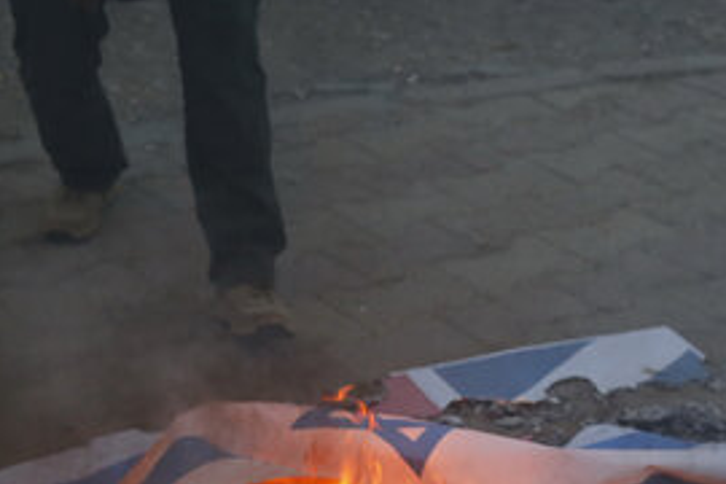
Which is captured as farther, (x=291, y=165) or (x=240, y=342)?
(x=291, y=165)

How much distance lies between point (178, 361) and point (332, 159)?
1.81 m

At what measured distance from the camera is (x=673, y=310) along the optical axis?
195 inches

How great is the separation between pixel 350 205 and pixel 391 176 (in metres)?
0.36

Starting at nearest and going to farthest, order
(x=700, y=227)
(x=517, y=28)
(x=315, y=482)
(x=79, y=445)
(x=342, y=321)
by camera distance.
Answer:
(x=315, y=482), (x=79, y=445), (x=342, y=321), (x=700, y=227), (x=517, y=28)

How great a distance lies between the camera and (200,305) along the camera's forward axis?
480 cm

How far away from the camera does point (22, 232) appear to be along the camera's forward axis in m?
5.23

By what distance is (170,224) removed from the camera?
5372mm

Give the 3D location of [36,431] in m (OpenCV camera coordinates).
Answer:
(-0.85, 0.49, 4.00)

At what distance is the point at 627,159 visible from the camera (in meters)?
6.26

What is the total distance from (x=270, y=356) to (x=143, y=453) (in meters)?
0.81

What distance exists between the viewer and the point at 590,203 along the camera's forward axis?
5.82 metres

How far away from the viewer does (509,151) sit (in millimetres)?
6278

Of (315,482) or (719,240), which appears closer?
(315,482)

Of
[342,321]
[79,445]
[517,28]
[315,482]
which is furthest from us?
[517,28]

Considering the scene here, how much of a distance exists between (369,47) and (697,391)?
11.4 ft

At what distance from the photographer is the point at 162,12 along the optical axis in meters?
7.50

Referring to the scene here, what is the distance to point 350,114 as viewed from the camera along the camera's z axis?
21.6 feet

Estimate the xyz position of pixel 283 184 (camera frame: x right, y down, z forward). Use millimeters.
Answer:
(-295, -213, 5812)

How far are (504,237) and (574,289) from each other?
0.46 m

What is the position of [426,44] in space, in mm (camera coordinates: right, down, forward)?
(300, -944, 7601)

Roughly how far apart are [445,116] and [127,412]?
2855 mm

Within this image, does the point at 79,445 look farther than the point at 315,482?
Yes
